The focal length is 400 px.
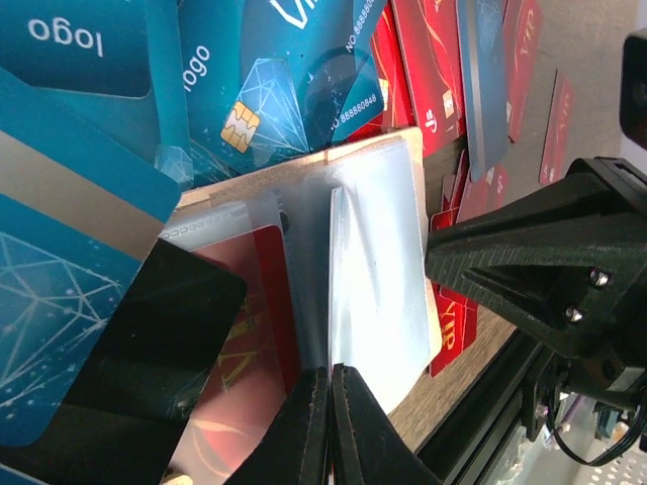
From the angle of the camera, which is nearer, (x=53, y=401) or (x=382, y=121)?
(x=53, y=401)

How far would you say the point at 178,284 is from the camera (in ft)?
0.300

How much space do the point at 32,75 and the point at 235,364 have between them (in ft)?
0.263

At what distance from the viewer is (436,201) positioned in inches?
7.36

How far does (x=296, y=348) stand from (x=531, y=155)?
0.233 m

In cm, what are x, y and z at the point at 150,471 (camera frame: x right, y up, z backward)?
(-4.1, -5.2, -9.1)

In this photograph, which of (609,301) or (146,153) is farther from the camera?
(609,301)

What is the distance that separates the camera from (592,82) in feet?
1.219

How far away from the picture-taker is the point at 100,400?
82mm

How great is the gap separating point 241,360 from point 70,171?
6.5 cm

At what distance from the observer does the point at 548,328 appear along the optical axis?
0.560ft

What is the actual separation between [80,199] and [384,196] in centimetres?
9.8

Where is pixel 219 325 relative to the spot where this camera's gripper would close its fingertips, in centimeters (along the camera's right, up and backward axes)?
(-2.8, 1.4, -0.6)

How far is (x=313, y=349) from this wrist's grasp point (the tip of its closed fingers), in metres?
0.034

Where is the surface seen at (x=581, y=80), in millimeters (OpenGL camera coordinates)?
(222, 145, -342)

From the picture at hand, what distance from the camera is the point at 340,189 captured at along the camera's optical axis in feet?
0.410

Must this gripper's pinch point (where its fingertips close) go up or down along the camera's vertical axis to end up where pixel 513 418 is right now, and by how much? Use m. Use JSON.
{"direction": "down", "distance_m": 0.109}

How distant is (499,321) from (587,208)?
130 mm

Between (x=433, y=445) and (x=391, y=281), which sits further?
(x=433, y=445)

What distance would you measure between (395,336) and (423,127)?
0.284 ft

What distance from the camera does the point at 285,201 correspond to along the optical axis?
114 mm

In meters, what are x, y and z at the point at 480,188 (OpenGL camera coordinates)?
(0.085, 0.032, -0.219)

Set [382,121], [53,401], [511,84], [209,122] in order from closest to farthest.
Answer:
[53,401], [209,122], [382,121], [511,84]

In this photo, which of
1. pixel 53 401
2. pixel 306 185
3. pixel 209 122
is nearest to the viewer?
pixel 53 401

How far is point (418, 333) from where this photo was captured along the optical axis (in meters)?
0.170

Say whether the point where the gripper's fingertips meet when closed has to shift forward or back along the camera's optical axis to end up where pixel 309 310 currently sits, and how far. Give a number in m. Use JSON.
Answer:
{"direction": "forward", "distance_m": 0.031}

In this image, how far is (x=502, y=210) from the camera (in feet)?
0.567
